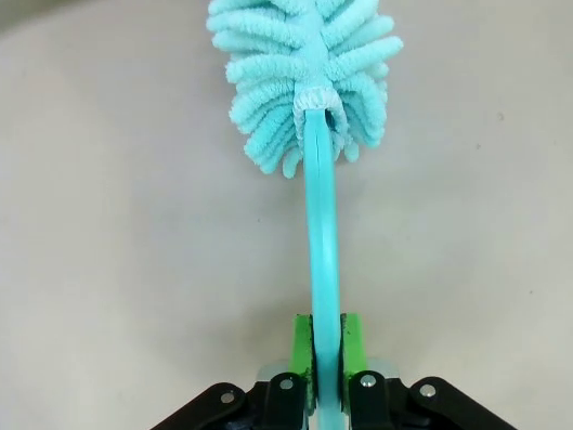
Operator: Estimate the camera's range to the spot at pixel <353, 204>.
Robot: 20.9 cm.
Operator: Kindly provide the distance between the spot at pixel <353, 204> and the spot at pixel <134, 322>.
Robot: About 14.5 cm, straight-line.
Operator: Quick one: depth of the spot at pixel <472, 23>?
Robot: The spot at pixel <472, 23> sits about 19.8 cm away.
Operator: From the camera, how far is the spot at pixel <348, 261>?
Robot: The camera is 21.1 cm from the spot at pixel <348, 261>.
Operator: Estimate the camera's range to the spot at pixel <81, 285>.
Robot: It's 22.1 cm away.
